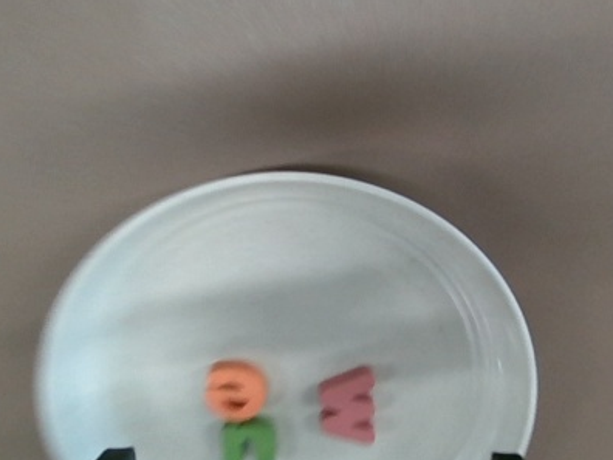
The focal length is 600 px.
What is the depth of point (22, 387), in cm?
26.4
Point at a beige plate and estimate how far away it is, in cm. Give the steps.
Position in the image: (291, 260)
Edge pixels: (36, 386), (536, 386)
Size in the image = 536 - 36 = 500 px
Actual size ~ 19.8 cm
Distance = focal length * actual size / size in the image = 600 * 19.8 / 500 = 23.8 cm
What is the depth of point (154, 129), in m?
0.229
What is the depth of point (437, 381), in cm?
26.2
